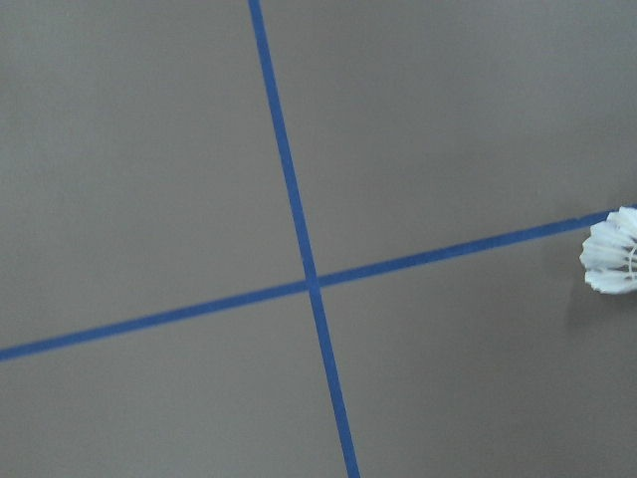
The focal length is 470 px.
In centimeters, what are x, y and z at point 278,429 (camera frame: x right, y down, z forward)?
(-3.5, 16.1, 41.5)

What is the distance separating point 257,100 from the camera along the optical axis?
43.2 centimetres

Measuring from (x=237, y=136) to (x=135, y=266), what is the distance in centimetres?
15.1

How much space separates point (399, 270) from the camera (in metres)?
0.420

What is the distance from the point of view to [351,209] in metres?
0.425

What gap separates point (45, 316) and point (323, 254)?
26.2 cm

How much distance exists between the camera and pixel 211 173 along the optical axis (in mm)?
432

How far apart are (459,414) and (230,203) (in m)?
0.277

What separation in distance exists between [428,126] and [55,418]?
0.430m

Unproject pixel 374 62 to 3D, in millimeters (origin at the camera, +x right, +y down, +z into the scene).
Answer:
(52, -172, 433)

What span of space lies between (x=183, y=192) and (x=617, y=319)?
40.3cm

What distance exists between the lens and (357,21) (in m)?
0.436

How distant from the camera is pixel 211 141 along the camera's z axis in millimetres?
433

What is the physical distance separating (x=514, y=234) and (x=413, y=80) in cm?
16.7

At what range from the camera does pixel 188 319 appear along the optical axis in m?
0.419

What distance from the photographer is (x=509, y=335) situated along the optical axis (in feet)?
1.356

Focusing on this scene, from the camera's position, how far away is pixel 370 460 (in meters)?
0.410

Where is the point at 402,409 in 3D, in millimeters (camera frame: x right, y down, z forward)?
(74, 142, 412)
